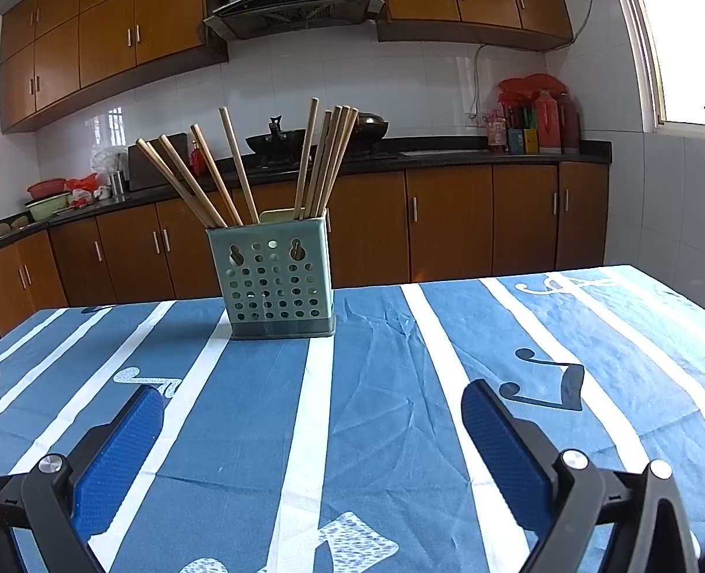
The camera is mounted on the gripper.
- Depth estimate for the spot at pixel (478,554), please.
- approximately 0.16 m
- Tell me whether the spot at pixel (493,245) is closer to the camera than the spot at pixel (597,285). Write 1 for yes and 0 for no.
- 0
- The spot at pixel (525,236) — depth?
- approximately 1.60 m
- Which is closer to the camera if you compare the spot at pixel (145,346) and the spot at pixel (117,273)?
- the spot at pixel (145,346)
